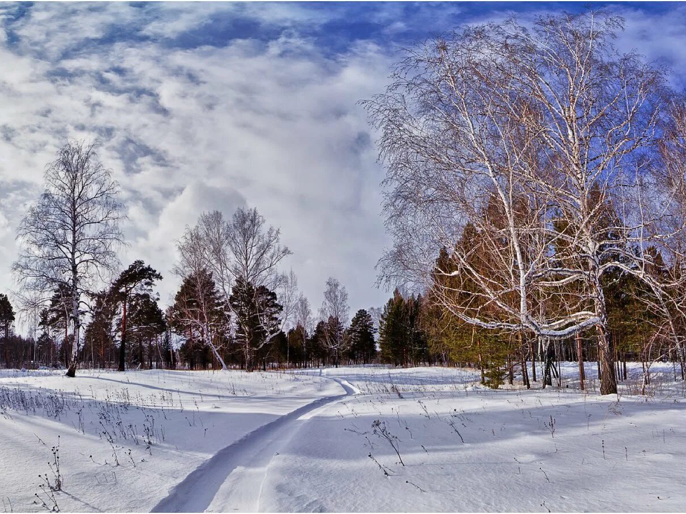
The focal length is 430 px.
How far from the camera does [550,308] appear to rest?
13604mm

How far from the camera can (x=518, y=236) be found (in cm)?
1193

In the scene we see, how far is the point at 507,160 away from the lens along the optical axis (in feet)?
34.6

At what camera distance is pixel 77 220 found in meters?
20.5

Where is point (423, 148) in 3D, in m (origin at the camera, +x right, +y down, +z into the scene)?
(2.03, -2.71, 10.73)

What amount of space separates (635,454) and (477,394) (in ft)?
24.2

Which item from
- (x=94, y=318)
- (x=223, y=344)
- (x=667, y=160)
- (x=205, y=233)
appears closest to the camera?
(x=667, y=160)

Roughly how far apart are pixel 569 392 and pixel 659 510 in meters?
10.1

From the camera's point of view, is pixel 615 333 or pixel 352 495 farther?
pixel 615 333

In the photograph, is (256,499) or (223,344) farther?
(223,344)

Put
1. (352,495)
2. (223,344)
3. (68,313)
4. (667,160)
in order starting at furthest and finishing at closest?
(223,344)
(68,313)
(667,160)
(352,495)

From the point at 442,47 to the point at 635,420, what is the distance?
883 centimetres

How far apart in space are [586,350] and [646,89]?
38850 millimetres

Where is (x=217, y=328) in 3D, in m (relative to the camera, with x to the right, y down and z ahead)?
(-10.23, 5.86, 35.04)

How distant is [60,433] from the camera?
757cm

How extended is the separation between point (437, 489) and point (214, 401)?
1059 cm

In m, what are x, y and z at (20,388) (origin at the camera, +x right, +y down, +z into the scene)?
(-11.99, 4.89, 16.04)

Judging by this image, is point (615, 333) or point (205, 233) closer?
point (615, 333)

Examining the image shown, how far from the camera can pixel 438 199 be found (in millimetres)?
10929

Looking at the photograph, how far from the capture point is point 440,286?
11.1 meters

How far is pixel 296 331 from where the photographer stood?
208 feet

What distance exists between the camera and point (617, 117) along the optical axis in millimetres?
10728

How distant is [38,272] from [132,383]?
657 centimetres
